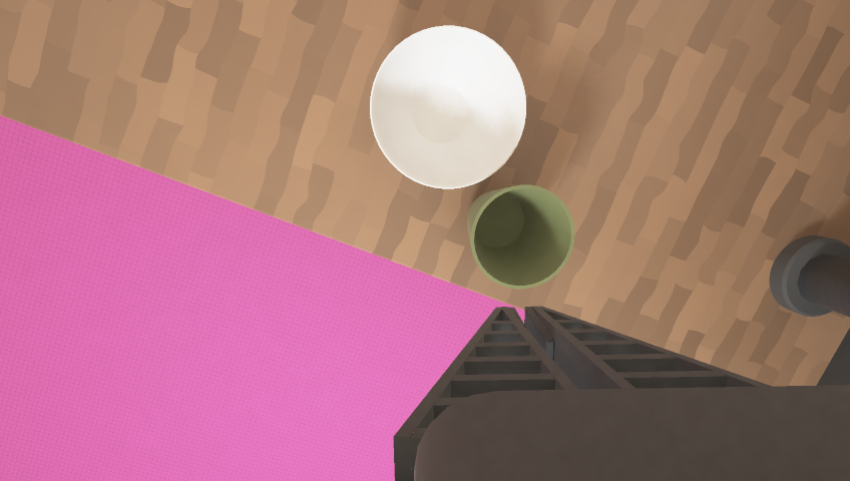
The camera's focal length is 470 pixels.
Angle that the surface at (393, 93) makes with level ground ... 52°
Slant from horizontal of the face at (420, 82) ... 43°
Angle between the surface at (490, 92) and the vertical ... 39°
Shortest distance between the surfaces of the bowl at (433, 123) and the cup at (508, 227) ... 1.4 centimeters
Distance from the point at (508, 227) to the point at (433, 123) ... 13.3 centimeters
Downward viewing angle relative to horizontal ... 78°
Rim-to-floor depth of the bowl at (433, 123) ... 6.3 centimeters
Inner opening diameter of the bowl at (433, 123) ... 13.3 centimeters
